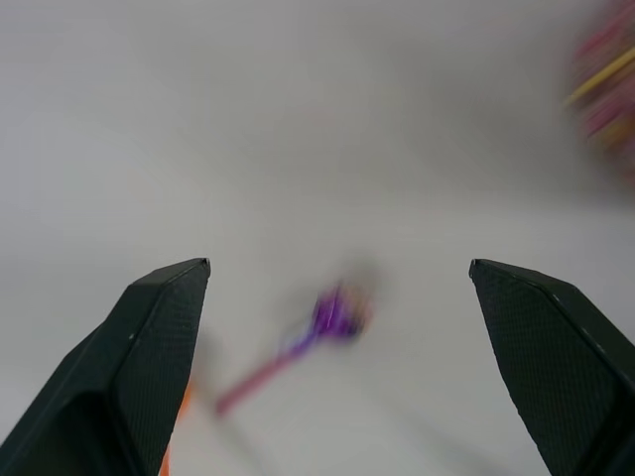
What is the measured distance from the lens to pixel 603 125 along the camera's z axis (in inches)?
7.74

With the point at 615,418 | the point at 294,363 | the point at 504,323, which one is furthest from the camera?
the point at 294,363

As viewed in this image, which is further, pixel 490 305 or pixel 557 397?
pixel 490 305

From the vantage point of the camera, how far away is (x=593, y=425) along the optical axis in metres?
0.06

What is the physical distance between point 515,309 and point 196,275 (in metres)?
0.07

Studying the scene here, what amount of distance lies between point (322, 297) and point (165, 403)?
121 millimetres

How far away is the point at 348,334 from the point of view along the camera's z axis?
18.2 cm

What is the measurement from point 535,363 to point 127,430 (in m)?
0.07

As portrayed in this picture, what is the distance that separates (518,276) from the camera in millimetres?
82

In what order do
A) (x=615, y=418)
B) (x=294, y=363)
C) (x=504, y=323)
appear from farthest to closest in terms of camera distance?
1. (x=294, y=363)
2. (x=504, y=323)
3. (x=615, y=418)

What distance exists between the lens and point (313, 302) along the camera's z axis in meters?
0.19

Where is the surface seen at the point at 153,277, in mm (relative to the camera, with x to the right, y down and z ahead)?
(-34, 8, 81)

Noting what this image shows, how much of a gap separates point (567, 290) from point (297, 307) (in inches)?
5.23

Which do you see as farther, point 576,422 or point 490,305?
point 490,305

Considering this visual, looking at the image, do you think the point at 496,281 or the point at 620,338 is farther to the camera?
the point at 496,281

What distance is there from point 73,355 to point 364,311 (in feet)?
0.46

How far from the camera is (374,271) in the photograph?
18.9 centimetres

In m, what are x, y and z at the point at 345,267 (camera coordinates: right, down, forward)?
(0.014, 0.015, 0.191)

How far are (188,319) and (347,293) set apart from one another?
0.11 m

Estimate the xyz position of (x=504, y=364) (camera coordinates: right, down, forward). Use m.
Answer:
(0.042, 0.029, 0.087)

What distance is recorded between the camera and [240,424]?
0.19 metres

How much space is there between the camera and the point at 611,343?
0.203 ft

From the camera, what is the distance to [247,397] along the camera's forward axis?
7.45 inches
